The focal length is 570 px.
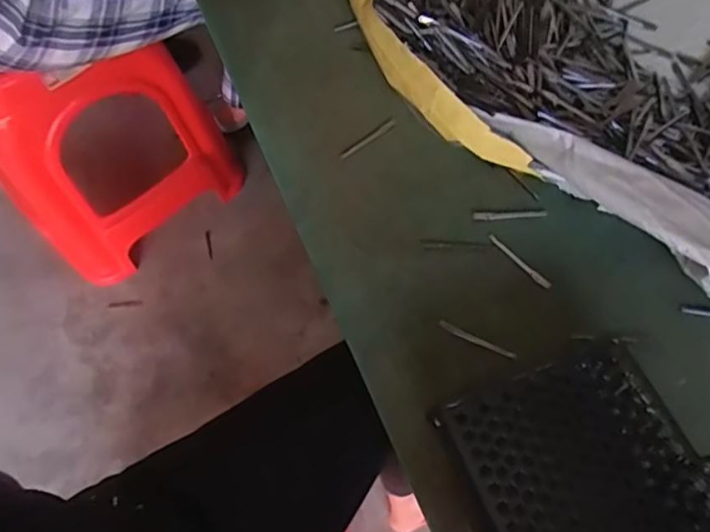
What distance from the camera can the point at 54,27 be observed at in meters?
0.722

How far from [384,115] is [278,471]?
362 mm

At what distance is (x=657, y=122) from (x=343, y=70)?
1.012 feet

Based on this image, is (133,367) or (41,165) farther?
(133,367)

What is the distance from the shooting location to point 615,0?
62.1 cm

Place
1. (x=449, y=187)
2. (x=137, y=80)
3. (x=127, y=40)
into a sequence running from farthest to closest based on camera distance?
(x=137, y=80) → (x=127, y=40) → (x=449, y=187)

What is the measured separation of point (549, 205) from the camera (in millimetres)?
521

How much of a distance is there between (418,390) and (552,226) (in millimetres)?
195

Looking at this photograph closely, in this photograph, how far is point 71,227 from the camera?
1036 millimetres

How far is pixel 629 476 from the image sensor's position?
0.350m

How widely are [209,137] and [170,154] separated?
46.5 cm

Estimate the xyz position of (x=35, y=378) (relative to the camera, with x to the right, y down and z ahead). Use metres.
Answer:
(-0.611, 0.215, 1.091)

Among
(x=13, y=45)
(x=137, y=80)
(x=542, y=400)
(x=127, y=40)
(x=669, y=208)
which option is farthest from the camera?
(x=137, y=80)

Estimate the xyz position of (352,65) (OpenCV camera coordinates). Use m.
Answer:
(-0.002, -0.210, 0.597)

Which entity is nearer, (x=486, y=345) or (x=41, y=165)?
(x=486, y=345)

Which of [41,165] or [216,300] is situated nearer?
[41,165]

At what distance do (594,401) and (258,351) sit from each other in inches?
31.53

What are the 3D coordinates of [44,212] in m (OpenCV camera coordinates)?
(-0.550, -0.095, 1.012)

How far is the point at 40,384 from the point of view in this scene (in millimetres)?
1086

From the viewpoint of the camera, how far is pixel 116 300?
1.144m

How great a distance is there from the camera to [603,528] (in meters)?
0.342

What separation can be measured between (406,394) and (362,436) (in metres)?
0.129

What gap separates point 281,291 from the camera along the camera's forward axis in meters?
1.120
